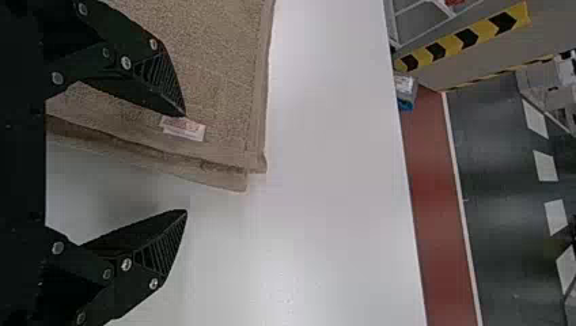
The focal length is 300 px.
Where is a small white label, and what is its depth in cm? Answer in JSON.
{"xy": [182, 127], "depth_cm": 21.9}
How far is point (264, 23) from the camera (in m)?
0.269
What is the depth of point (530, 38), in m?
1.846
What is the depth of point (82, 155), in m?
0.184
